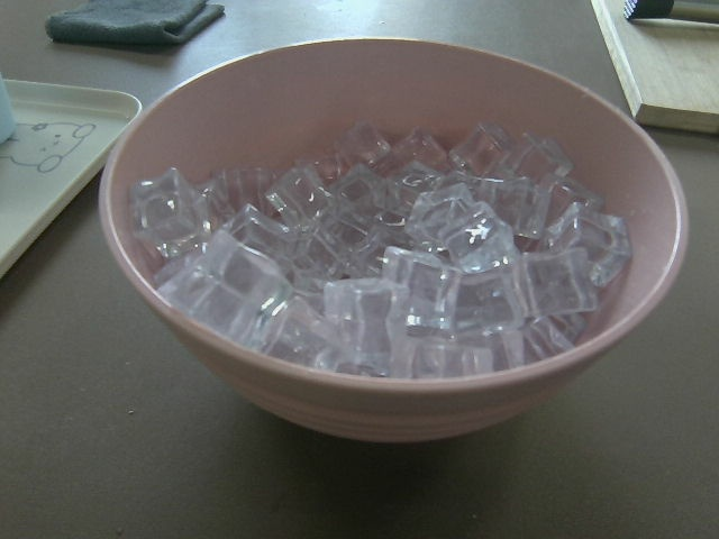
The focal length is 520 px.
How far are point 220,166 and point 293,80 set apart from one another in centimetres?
5.7

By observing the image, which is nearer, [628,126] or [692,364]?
[628,126]

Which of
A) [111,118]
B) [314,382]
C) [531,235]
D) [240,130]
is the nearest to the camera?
[314,382]

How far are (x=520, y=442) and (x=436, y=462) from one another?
0.04 metres

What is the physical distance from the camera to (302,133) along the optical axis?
0.27m

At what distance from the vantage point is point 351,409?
0.14m

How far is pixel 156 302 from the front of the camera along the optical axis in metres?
0.14

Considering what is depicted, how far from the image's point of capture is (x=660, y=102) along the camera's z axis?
38.6 cm

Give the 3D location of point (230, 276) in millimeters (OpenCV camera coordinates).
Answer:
(-41, 1, 167)

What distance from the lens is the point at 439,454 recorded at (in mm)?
212

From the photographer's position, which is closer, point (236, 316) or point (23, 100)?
point (236, 316)

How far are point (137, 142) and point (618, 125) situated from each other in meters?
0.19

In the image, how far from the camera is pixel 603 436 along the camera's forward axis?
21.9cm

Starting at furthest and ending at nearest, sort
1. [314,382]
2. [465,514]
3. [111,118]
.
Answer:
[111,118] → [465,514] → [314,382]

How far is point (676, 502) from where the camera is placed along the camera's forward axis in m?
0.20

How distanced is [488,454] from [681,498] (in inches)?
2.95

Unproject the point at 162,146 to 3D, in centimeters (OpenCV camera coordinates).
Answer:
(-7.9, -5.1, 20.9)

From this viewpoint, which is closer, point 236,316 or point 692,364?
point 236,316

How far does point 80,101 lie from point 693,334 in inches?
16.89

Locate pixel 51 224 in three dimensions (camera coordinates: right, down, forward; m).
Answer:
(-0.180, -0.028, 0.304)

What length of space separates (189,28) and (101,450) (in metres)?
0.41

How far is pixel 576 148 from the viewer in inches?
9.11

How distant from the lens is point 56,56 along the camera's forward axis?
17.96 inches
